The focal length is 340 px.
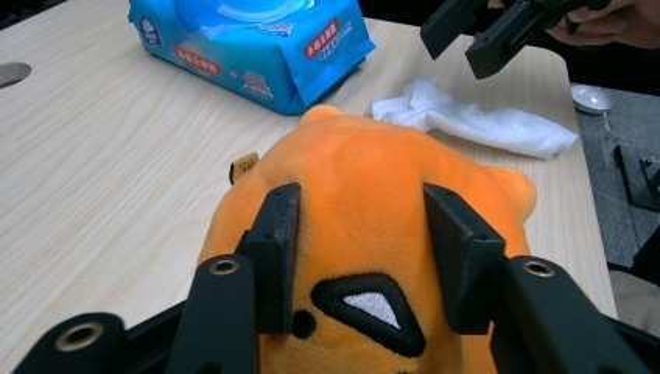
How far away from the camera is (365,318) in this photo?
3.16 inches

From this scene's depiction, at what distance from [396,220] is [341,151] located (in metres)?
0.026

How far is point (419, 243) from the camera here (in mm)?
88

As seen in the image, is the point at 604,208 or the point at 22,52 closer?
the point at 22,52

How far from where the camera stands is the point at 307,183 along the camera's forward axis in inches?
3.66

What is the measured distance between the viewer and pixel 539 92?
315 mm

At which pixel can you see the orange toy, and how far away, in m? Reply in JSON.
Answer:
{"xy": [366, 179], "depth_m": 0.092}

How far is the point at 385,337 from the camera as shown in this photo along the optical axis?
0.261ft

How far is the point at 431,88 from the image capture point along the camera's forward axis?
0.274m

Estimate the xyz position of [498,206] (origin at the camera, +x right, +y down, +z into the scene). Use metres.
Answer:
(0.057, 0.006, 0.113)

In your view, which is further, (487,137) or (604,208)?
(604,208)

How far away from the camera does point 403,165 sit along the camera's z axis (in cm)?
9.9

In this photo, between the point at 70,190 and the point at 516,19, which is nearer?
the point at 516,19

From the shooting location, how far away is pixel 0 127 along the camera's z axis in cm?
27.3

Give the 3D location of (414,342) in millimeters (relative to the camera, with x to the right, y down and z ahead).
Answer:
(20, 37, 80)

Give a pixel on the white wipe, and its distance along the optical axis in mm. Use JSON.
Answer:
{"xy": [475, 120], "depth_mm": 246}

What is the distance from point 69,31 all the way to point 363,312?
471 millimetres

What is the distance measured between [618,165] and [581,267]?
4.323 ft

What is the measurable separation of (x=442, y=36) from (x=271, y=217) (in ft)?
0.681
